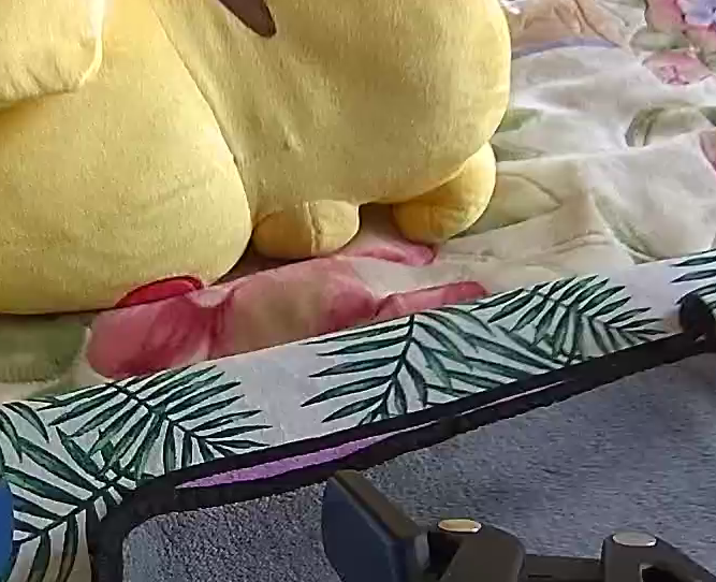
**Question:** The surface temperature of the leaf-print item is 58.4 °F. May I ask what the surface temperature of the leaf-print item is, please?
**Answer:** The surface temperature of the leaf-print item is 58.4 °F.

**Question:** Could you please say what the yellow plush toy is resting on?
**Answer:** A floral-patterned fabric.

**Question:** Find out if the leaf-print cloth at 59,431 is farther than 200 mm from the camera
True or false?
**Answer:** true

**Question:** Depth to the point at 542,527, please. Reply in plain English.
**Answer:** The distance between the camera and the point at 542,527 comes out to 255 mm.

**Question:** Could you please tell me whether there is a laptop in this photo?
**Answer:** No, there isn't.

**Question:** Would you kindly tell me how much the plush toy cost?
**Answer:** Sorry, the photo can't show that.

